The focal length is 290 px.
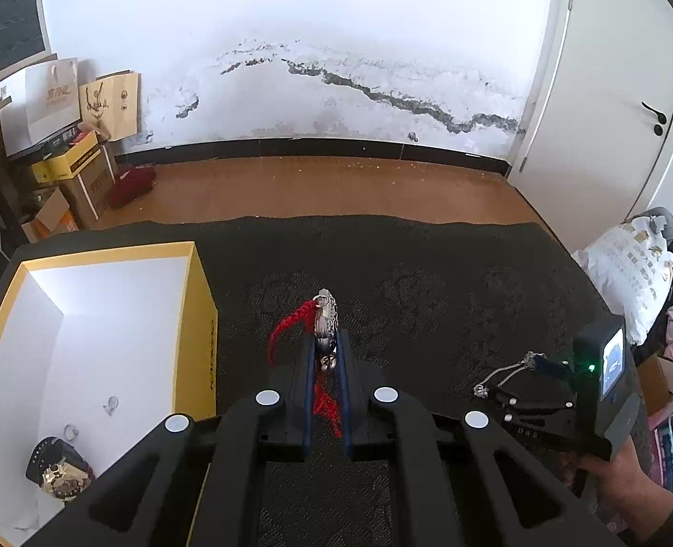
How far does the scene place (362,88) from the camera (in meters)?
1.262

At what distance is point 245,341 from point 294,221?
0.208 metres

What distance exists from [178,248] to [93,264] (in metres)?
0.104

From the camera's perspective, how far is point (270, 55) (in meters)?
1.064

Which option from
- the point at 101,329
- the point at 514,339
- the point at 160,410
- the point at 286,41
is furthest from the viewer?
the point at 286,41

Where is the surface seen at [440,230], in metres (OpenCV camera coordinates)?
(0.172, -0.071, 0.458)

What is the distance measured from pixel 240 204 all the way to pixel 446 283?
3.346ft

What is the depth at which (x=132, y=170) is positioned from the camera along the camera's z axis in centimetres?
112.8

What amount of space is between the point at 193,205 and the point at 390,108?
1111 millimetres

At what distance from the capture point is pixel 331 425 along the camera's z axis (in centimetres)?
24.5

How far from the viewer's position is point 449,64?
117.7 centimetres

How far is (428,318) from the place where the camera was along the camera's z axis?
0.340 meters

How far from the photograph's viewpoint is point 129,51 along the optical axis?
826mm

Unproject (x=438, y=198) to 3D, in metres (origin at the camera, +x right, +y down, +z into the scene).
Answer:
(0.521, -0.377, 1.385)

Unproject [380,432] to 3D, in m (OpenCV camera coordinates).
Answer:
(0.012, 0.041, 0.067)

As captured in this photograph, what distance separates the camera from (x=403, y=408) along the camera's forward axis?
0.072m

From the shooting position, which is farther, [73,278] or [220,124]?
[220,124]

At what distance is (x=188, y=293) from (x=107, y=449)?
7.69 inches

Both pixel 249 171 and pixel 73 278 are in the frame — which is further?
pixel 249 171

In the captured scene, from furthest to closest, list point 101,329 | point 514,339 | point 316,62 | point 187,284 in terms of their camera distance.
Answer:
point 316,62 → point 514,339 → point 101,329 → point 187,284

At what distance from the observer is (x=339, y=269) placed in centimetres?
37.6

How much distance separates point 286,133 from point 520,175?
1495 millimetres

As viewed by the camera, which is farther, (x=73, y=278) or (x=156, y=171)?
(x=156, y=171)
